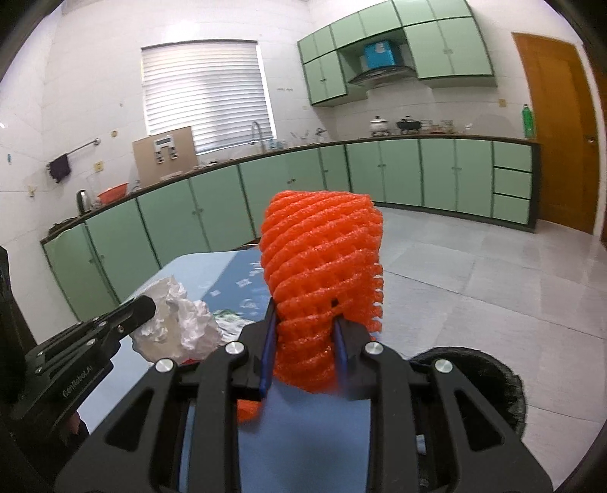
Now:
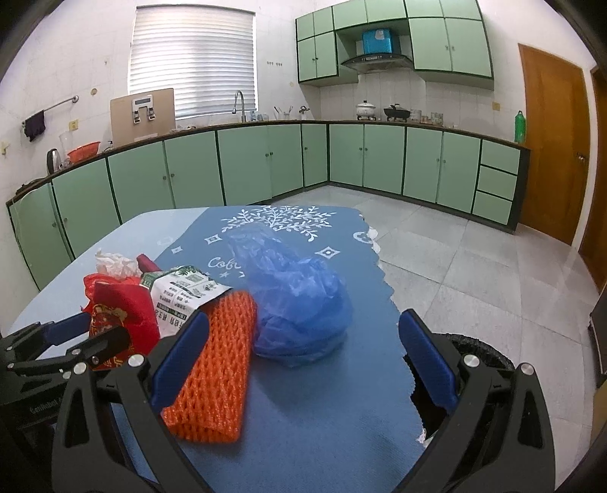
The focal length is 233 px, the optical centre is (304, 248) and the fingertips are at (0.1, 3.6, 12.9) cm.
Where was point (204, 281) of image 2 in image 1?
[238, 321]
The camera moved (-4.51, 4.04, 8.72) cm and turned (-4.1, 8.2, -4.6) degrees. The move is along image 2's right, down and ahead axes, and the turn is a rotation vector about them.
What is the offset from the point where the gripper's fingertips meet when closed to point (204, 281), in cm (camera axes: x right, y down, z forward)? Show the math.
In image 1: (238, 321)
Lens distortion: too large to triangulate
Depth by eye ~ 20.7 cm
Right of the camera ~ -9.6 cm
Down from the camera ~ 3.2 cm
Offset = (right, down, depth) - fingertips = (-9.6, 3.2, 20.7) - (0.1, 3.6, 12.9) = (-9.7, -0.4, 7.8) cm
Between the fingers? no
